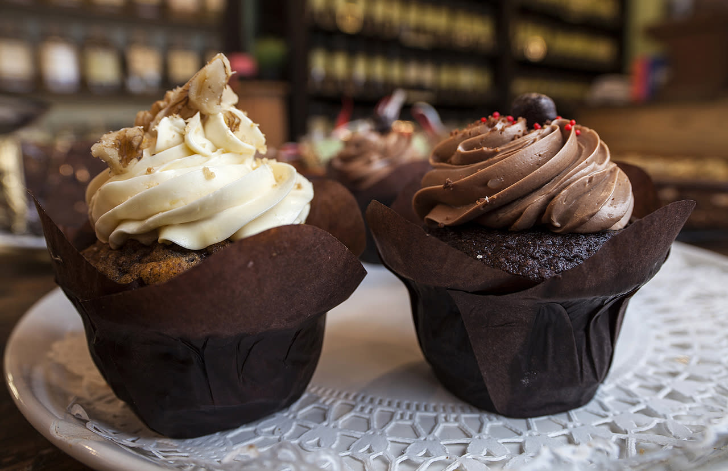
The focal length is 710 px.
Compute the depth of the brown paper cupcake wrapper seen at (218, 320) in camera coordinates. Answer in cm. 18.5
